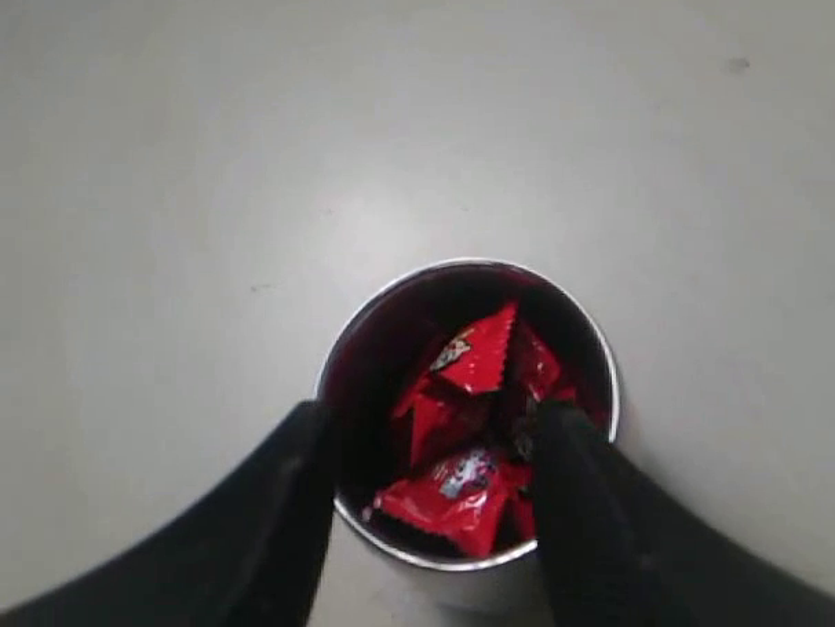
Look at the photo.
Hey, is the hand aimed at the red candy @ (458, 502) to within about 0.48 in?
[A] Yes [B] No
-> [B] No
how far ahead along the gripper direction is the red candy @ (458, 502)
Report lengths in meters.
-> 0.016 m
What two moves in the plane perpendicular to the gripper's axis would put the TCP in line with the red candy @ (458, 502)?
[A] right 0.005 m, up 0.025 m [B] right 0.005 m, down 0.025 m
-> [B] right 0.005 m, down 0.025 m
